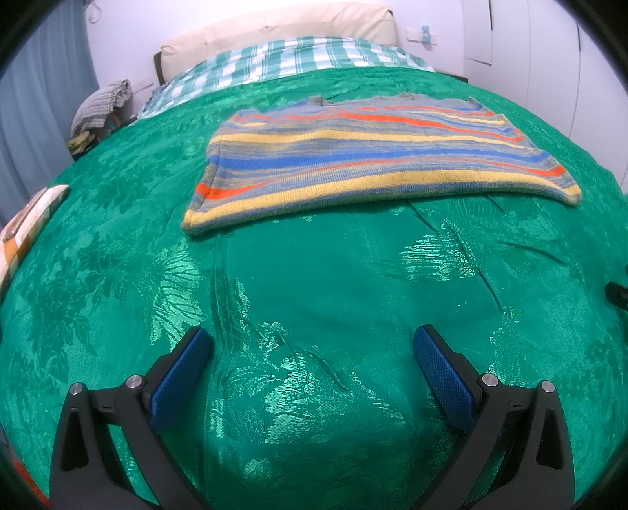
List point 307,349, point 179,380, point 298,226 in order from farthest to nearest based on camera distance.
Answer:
point 298,226
point 307,349
point 179,380

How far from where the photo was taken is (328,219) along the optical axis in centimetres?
14.2

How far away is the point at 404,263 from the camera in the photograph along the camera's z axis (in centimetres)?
11.6

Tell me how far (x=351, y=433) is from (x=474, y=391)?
0.05 meters

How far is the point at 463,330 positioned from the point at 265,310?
0.09m

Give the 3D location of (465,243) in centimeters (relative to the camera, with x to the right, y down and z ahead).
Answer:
(8.9, -0.9, 11.9)

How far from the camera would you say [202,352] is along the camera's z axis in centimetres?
9.4

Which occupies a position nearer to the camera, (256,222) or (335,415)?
(335,415)

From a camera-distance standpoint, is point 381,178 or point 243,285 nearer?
point 243,285

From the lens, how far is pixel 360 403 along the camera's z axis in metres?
0.08

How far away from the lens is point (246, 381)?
0.09 meters

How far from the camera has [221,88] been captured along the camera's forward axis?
3.093ft

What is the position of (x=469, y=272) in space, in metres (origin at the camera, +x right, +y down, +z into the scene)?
(0.083, 0.007, 0.107)

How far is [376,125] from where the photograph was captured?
0.20 metres

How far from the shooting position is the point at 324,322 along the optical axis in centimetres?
10.1

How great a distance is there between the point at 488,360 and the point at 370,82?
591 millimetres

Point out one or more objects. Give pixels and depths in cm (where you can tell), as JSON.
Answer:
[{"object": "green bedspread", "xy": [314, 283], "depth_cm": 11.4}, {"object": "cream headboard", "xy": [274, 28]}, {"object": "striped knit sweater", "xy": [373, 165], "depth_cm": 15.5}, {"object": "checked pillow", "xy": [298, 59], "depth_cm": 93.8}]

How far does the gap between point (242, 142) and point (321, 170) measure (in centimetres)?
7.8
